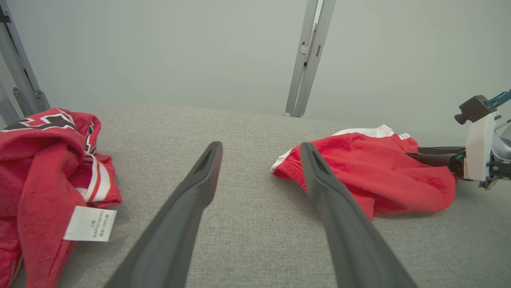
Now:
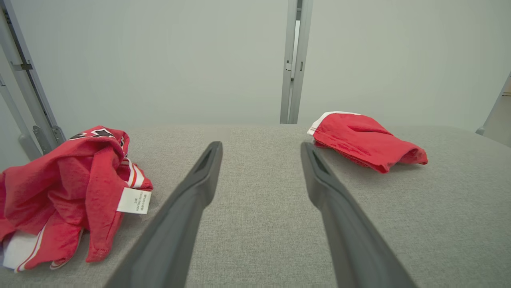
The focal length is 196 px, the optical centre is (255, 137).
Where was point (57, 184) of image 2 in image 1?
out of view
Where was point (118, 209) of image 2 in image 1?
[65, 236]
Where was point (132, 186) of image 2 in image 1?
[91, 200]
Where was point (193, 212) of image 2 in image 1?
on the gripper
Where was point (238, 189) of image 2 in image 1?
[234, 205]
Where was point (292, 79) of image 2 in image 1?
[305, 64]
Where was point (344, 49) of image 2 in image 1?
[369, 37]
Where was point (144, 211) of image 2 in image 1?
[105, 237]
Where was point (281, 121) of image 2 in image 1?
[286, 110]
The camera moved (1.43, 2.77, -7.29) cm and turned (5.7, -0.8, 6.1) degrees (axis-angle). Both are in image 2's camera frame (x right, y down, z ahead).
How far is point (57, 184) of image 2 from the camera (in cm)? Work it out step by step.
In image 1: out of view, so can't triangulate
Depth by eye ≈ 20.3 cm
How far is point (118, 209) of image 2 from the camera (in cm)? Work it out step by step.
In image 1: (65, 236)
Lens distortion: too large to triangulate
Depth by eye ≈ 20.9 cm
